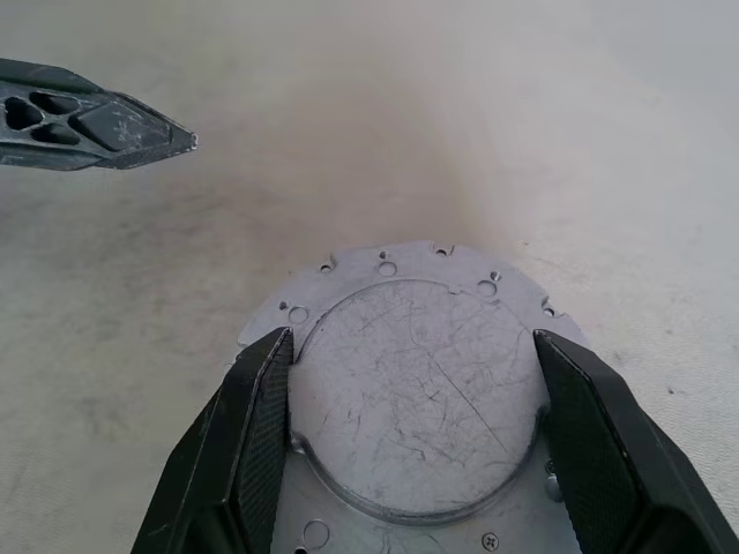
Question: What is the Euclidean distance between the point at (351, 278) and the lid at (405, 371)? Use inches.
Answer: My estimate is 1.1 in.

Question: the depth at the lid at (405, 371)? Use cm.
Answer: Roughly 9.8 cm from the viewpoint.

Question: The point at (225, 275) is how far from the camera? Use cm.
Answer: About 17.6 cm from the camera.

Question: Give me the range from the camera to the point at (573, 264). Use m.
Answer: 0.169 m.

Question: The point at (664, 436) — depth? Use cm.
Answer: I'd estimate 6.8 cm.

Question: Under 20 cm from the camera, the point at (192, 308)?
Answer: Yes.

